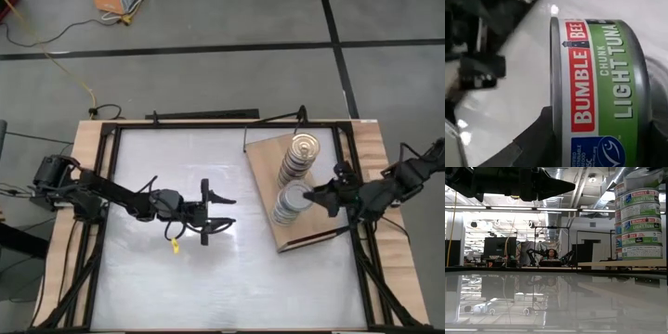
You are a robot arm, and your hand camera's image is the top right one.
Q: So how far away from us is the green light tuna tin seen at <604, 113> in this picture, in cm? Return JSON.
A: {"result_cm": 8.8}
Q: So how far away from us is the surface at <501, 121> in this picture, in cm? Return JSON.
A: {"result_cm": 61.1}
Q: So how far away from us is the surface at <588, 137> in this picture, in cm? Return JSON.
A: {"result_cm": 8.8}
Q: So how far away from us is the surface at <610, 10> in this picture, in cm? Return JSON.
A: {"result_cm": 51.7}
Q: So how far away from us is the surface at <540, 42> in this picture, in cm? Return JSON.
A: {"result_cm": 64.1}
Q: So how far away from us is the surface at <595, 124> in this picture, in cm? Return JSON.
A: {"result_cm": 8.8}
